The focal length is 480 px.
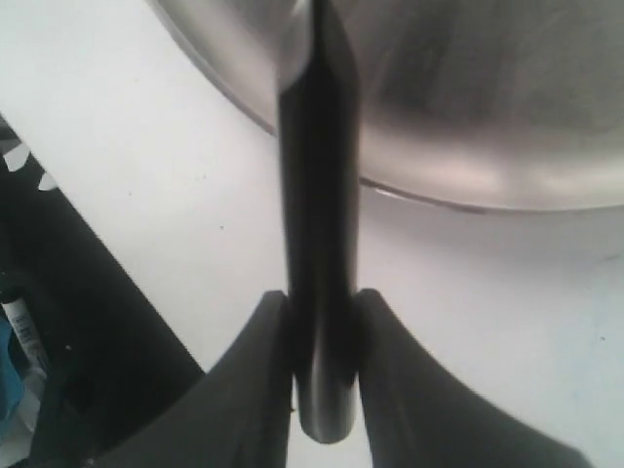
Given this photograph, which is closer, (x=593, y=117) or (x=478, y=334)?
(x=593, y=117)

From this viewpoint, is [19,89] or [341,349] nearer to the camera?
[341,349]

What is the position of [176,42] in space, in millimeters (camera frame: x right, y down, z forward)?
(-47, -60, 170)

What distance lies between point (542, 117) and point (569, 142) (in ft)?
0.04

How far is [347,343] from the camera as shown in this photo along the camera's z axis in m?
0.09

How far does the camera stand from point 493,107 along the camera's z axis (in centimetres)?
14.9

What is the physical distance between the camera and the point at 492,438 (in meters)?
0.06

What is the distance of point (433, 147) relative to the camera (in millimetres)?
158

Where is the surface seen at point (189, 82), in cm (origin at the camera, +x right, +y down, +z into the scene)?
(-4.4, -4.7, 17.5)

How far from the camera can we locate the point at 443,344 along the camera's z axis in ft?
0.62

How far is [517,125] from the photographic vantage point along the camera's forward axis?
15.0cm

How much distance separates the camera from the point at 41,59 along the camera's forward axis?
187mm

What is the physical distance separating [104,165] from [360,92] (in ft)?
0.36

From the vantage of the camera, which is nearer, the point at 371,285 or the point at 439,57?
the point at 439,57

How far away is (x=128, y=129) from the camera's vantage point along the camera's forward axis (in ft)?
0.62

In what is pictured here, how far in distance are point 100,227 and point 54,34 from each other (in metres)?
0.08

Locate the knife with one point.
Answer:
[321,224]

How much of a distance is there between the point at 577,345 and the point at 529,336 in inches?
0.64
